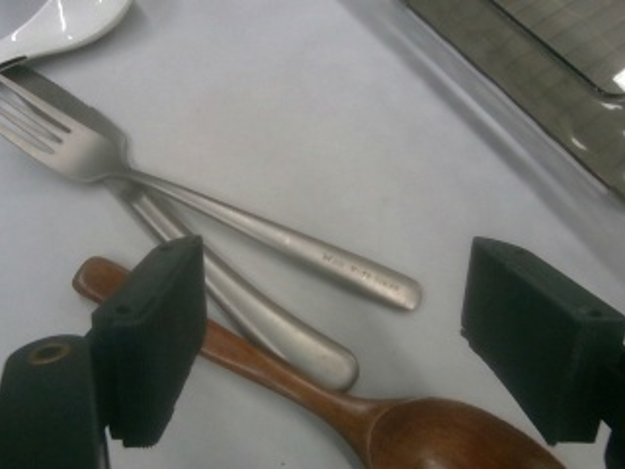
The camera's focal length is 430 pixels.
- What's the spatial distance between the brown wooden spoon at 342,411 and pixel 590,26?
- 15.2 centimeters.
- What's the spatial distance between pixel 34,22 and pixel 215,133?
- 10.9 centimeters.
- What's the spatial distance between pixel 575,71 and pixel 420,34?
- 7.4 centimeters.
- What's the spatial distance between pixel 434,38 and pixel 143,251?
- 16.2 centimeters.
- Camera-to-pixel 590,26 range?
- 14.6 centimeters.
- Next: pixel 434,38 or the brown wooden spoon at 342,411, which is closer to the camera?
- The brown wooden spoon at 342,411.
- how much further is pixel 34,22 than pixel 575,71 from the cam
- 4.6 centimeters.
